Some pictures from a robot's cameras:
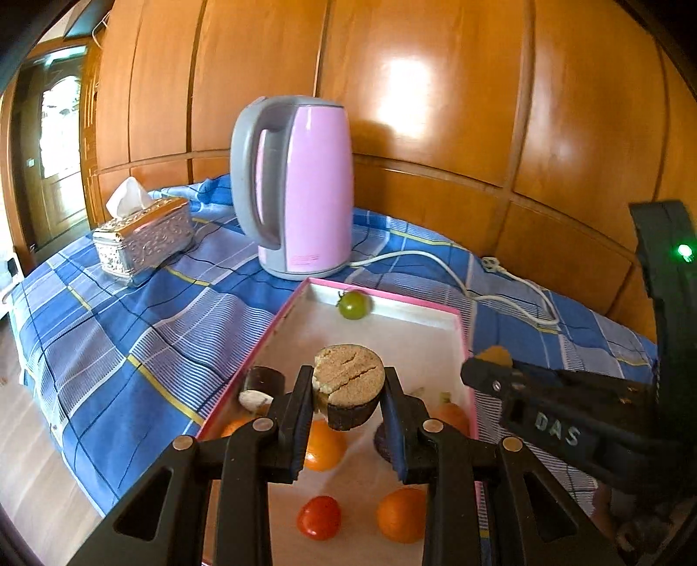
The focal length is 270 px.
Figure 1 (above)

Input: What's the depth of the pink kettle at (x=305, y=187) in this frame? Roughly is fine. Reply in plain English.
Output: Roughly 293 mm.
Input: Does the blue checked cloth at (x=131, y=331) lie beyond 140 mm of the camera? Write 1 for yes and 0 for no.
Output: 1
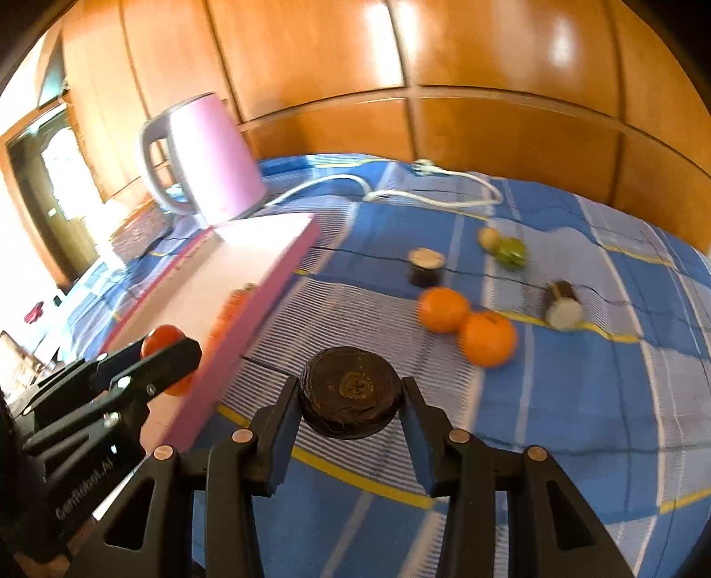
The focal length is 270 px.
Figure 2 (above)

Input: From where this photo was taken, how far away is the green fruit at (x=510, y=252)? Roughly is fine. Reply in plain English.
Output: Maybe 222 mm.
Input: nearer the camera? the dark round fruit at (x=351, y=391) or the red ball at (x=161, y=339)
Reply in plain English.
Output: Going with the dark round fruit.
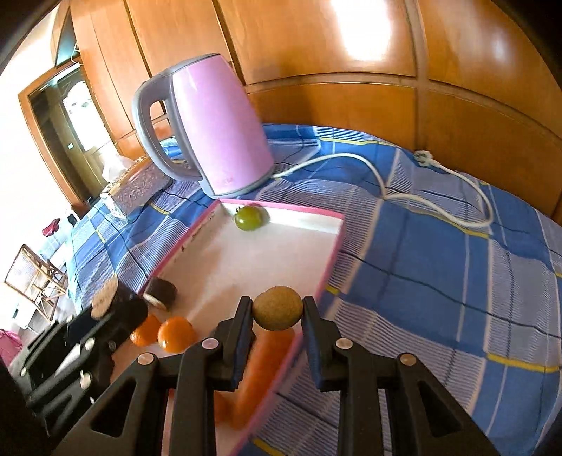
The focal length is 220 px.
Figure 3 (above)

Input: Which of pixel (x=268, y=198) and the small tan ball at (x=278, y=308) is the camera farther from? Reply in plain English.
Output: Pixel (x=268, y=198) is the more distant one.
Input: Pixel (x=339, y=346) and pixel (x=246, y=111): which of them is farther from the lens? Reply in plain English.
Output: That's pixel (x=246, y=111).
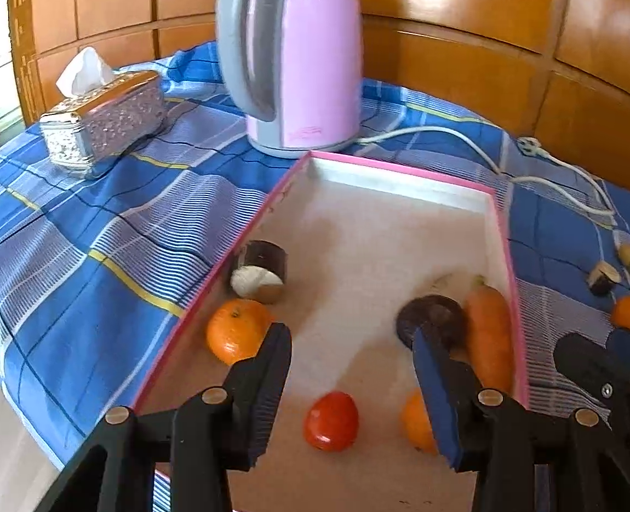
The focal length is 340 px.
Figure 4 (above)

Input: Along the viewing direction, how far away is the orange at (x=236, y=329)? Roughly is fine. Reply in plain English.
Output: Around 170 mm.
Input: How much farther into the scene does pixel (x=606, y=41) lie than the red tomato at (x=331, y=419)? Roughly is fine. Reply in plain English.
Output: Just about 130 mm.
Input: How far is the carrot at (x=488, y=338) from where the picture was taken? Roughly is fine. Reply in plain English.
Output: 170 mm, roughly.
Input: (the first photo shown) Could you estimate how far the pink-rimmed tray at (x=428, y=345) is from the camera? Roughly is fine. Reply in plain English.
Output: The pink-rimmed tray at (x=428, y=345) sits about 280 mm away.
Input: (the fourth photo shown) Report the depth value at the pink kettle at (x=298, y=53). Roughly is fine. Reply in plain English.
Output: Roughly 289 mm from the viewpoint.
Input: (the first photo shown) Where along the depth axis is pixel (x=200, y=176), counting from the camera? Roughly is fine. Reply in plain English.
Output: 583 mm from the camera.
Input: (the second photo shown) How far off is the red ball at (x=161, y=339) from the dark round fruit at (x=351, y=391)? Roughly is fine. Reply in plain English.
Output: Around 110 mm, point to point.
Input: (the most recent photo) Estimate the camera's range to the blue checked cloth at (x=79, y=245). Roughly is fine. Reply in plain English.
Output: The camera is 268 mm from the blue checked cloth at (x=79, y=245).
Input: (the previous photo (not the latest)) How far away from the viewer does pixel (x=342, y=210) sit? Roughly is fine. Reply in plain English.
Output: Approximately 262 mm.
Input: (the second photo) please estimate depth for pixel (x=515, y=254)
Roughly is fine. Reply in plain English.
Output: It's roughly 219 mm from the lens.
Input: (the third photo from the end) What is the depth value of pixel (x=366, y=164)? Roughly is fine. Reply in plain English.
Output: Depth: 447 mm.
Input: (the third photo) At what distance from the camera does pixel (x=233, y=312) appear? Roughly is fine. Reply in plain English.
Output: 206 mm.
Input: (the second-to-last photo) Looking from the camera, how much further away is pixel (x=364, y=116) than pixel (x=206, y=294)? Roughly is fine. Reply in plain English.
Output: It's 103 mm deeper.
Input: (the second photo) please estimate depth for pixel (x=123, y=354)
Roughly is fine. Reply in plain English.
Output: I'd estimate 117 mm.
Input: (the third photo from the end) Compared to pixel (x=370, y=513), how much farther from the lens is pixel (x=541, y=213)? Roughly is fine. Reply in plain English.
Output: 165 mm more distance.
